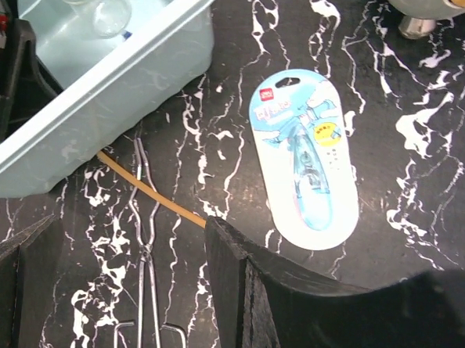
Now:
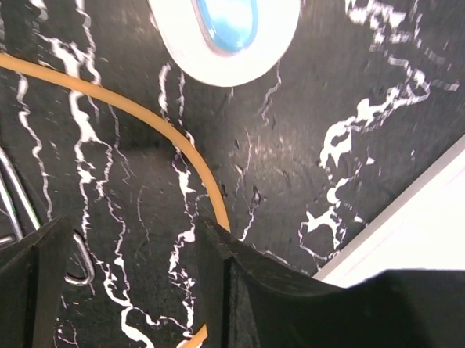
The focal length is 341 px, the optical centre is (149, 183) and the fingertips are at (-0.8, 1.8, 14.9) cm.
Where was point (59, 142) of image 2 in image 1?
[189, 262]
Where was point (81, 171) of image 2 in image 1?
[199, 285]
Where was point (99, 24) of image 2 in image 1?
[234, 199]
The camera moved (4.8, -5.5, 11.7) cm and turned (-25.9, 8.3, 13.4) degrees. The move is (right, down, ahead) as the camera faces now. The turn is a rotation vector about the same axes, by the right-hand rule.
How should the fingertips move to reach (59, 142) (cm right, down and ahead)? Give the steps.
In image 1: (189, 262)
Lens distortion: small
Without the rotation = (189, 262) rotated by (25.9, -8.3, -13.4) degrees = (138, 101)
Parallax in x = 138 - 59 = 79 px
Pixels from centre = 138 - 149 = -11 px
Depth = (focal length · move right - pixels from centre · move ahead) / parallax = (341 · 4.8 - (-11) · 11.7) / 79 = (1636.8 - (-128.7)) / 79 = 1765.5 / 79 = 22.3 cm
Right of the camera = (x - centre x) · depth / focal length = (59 - 149) · 22.3 / 341 = -5.9 cm
Down from the camera = (y - centre y) · depth / focal length = (142 - 183) · 22.3 / 341 = -2.7 cm
From the fingertips = (right, down, depth) - fingertips = (-5.9, -2.7, 22.3) - (-0.8, 1.8, 14.9) = (-5.1, -4.5, 7.4) cm
Between the fingers? no
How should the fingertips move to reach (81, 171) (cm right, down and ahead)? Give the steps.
In image 1: (199, 285)
Lens distortion: small
Without the rotation = (199, 285) rotated by (25.9, -8.3, -13.4) degrees = (152, 120)
Parallax in x = 152 - 81 = 71 px
Pixels from centre = 152 - 149 = 3 px
Depth = (focal length · move right - pixels from centre · move ahead) / parallax = (341 · 4.8 - 3 · 11.7) / 71 = (1636.8 - 35.1) / 71 = 1601.7 / 71 = 22.6 cm
Right of the camera = (x - centre x) · depth / focal length = (81 - 149) · 22.6 / 341 = -4.5 cm
Down from the camera = (y - centre y) · depth / focal length = (171 - 183) · 22.6 / 341 = -0.8 cm
From the fingertips = (right, down, depth) - fingertips = (-4.5, -0.8, 22.6) - (-0.8, 1.8, 14.9) = (-3.7, -2.6, 7.7) cm
Between the fingers? no
